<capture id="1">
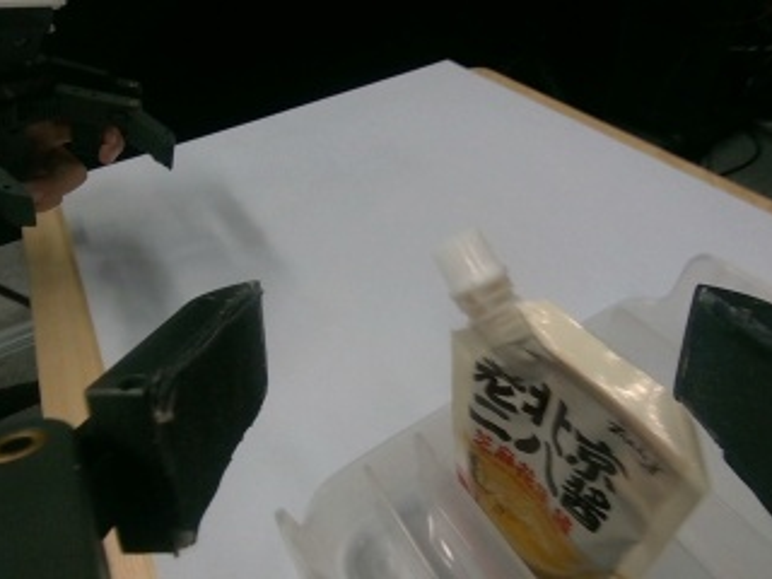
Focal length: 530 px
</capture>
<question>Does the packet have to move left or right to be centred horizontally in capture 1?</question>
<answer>left</answer>
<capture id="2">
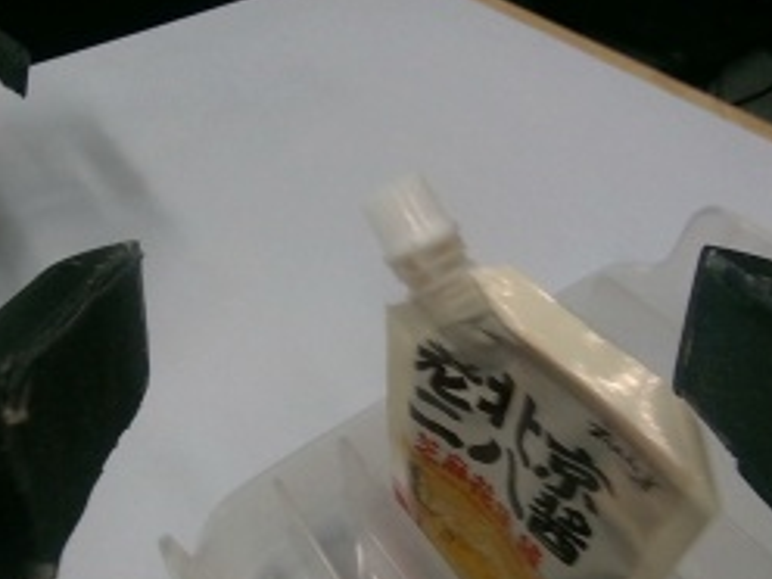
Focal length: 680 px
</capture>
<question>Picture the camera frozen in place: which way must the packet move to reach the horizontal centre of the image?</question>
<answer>left</answer>
